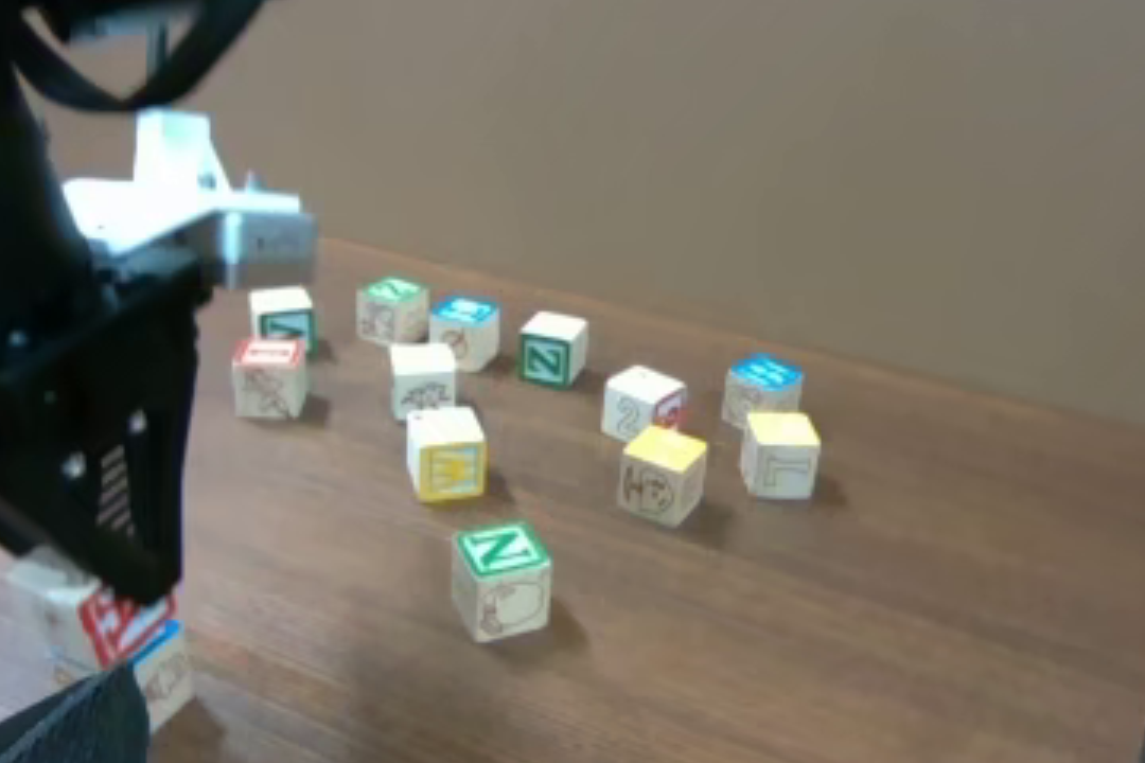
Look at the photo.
Suppose the pale cube near <777, 453> slid a tiny bit right within the picture. Would its on-screen distance from the pale block near <504, 570> grow?

Yes.

To swap the places of the pale block near <504, 570> and the pale cube near <777, 453>, which way in the image must the pale block near <504, 570> move, left or right?

Right.

